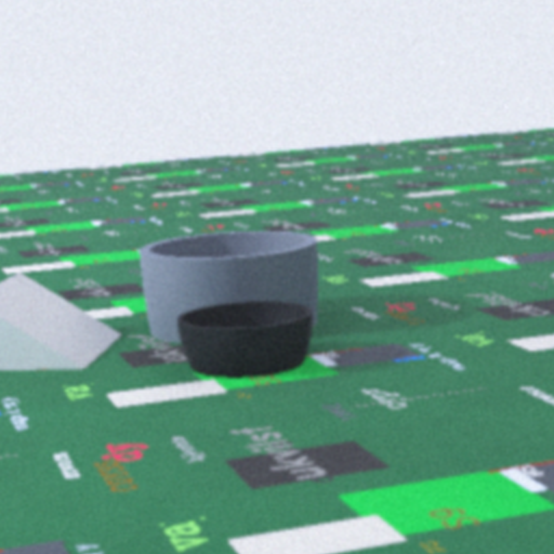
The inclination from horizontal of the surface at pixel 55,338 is 33 degrees.
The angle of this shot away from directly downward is 80 degrees.
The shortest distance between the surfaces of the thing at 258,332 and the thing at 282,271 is 1 centimetre.
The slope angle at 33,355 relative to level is 90 degrees.
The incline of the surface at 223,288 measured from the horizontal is 88 degrees.
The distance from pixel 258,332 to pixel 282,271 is 7 centimetres.
